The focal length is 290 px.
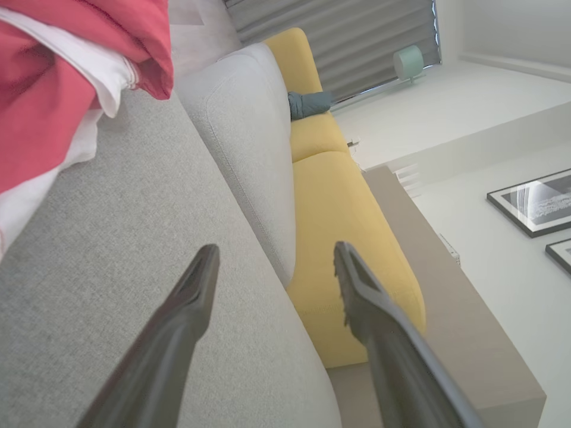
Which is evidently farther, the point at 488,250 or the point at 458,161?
the point at 458,161

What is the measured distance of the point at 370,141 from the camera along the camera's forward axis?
2.414 metres

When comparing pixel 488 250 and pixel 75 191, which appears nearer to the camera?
pixel 75 191

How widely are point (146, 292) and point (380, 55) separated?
3.956 m

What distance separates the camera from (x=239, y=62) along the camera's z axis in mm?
1159

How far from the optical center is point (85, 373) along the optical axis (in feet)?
0.487

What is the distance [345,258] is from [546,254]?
5.653 ft

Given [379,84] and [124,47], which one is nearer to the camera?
[124,47]

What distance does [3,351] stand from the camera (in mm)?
118

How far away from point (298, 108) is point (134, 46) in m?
2.332

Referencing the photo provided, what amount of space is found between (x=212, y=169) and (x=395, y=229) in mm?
1202

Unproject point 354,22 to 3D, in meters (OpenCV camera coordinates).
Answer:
(0.763, -2.117, 3.286)

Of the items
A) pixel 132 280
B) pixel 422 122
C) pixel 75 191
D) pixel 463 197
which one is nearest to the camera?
pixel 75 191

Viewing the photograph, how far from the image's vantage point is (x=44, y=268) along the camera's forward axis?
145mm

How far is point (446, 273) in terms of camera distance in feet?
3.648

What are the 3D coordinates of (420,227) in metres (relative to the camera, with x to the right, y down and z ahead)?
(0.628, 0.064, 1.376)

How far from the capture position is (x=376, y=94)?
11.200ft

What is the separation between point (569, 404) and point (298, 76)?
8.816ft

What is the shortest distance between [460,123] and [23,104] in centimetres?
247.4

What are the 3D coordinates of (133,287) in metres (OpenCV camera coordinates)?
(-0.106, 0.051, 0.195)

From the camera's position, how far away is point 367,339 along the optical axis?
0.252 feet

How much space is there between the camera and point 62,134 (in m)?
0.134

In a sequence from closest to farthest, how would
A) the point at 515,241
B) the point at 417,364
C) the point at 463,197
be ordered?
the point at 417,364
the point at 515,241
the point at 463,197
